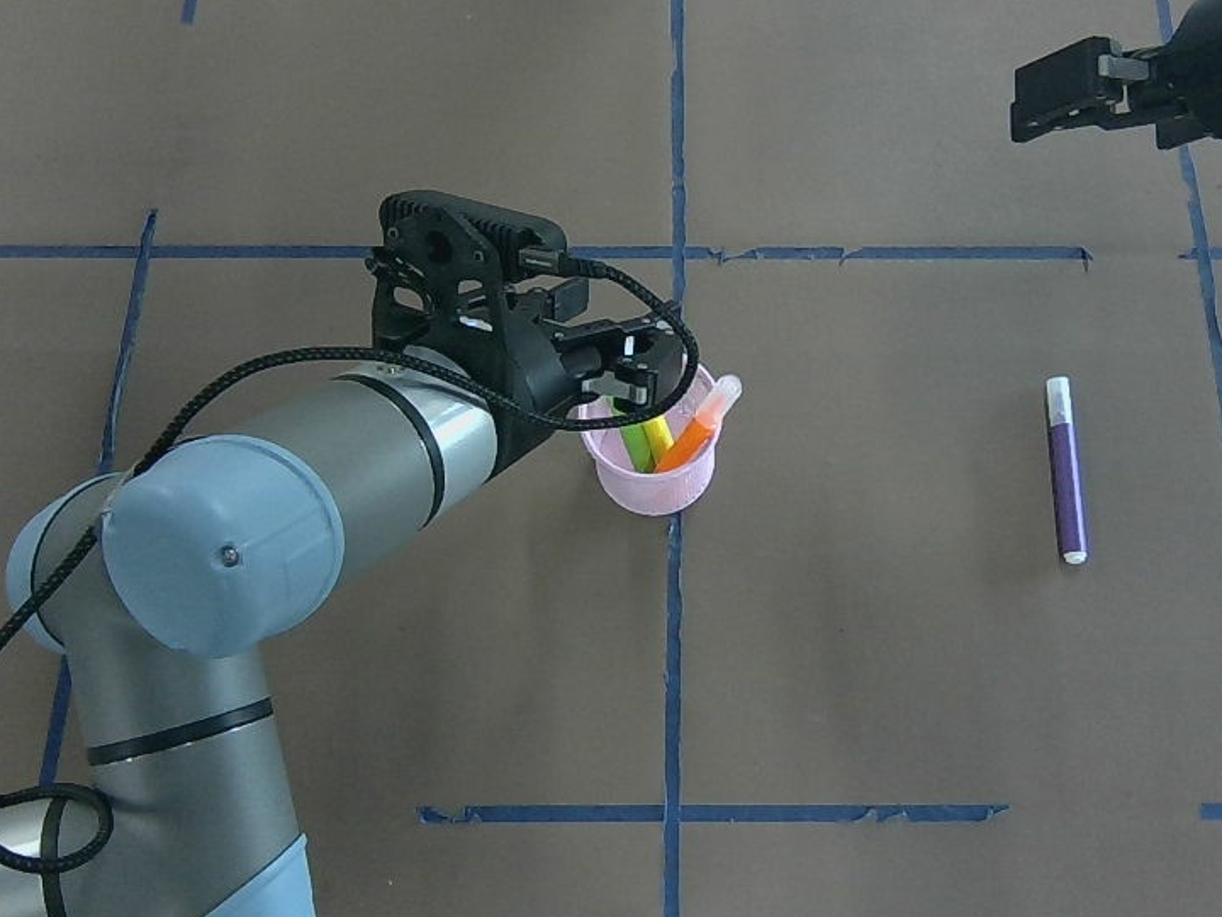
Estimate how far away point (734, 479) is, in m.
0.831
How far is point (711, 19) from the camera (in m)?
0.974
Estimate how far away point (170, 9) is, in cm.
97.4
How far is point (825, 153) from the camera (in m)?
0.932
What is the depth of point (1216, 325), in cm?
88.2
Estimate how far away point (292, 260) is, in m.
0.893
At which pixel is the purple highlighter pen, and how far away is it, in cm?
(1070, 484), 82.8 cm
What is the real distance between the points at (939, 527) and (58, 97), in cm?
75.8
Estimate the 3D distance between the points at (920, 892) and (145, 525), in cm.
53.2
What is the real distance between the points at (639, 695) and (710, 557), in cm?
10.4
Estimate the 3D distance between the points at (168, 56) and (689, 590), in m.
0.602
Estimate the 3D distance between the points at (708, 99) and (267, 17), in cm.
36.9
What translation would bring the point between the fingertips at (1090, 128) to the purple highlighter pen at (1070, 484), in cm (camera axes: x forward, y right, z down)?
17.5, 4.3, 20.9
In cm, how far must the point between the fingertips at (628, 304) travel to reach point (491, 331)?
18.1
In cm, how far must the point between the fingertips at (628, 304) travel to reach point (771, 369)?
19.4
